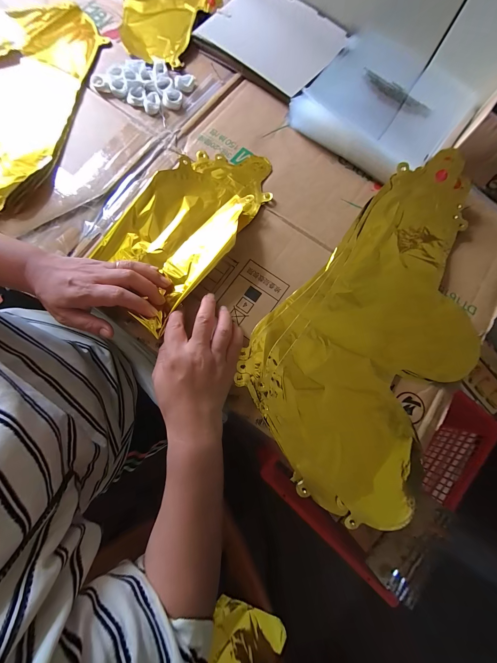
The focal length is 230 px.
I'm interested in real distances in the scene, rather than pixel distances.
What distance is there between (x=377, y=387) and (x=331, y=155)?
0.345 m

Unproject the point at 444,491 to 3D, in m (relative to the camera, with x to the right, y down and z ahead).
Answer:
(0.457, 0.372, 0.543)

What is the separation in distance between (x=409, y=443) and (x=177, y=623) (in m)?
0.288

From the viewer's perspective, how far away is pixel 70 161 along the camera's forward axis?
0.338 metres

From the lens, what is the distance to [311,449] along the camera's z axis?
0.887 ft

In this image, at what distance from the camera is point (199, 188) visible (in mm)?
323

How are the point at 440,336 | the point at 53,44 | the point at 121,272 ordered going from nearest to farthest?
the point at 121,272, the point at 440,336, the point at 53,44

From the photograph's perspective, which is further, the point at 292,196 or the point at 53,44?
the point at 53,44

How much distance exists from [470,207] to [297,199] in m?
0.265

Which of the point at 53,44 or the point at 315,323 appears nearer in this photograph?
the point at 315,323

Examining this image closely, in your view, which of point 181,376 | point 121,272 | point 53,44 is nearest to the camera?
point 181,376

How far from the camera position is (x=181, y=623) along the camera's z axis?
0.202m

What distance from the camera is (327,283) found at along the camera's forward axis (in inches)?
12.01

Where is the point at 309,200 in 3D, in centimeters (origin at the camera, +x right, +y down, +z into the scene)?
(8.8, -18.7, 33.4)

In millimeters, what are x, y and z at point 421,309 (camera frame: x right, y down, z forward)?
(224, -29, 302)

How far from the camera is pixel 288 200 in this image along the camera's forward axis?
33.3 cm

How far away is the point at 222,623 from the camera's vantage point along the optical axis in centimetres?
48.9

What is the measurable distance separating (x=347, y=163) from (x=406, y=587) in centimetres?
77.2

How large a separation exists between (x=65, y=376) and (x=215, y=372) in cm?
22.7

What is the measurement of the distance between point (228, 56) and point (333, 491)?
645 mm

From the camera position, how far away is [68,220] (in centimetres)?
32.4

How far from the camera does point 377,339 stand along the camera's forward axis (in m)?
0.294
